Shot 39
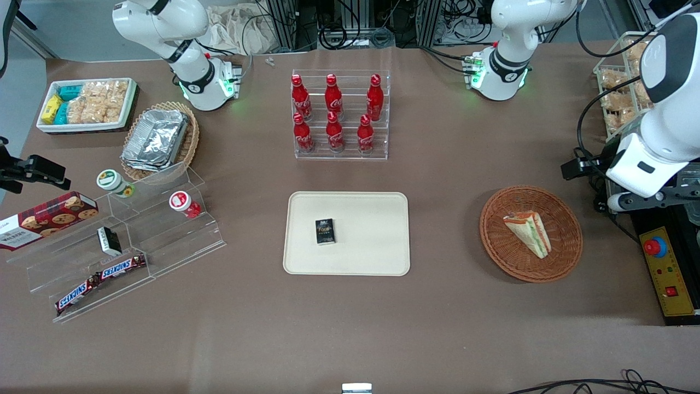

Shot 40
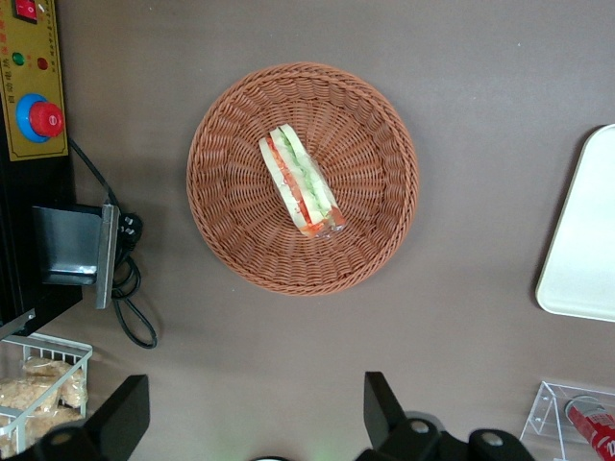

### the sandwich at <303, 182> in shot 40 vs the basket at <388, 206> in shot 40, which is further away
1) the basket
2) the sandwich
1) the basket

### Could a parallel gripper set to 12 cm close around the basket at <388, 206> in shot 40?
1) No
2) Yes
1) No

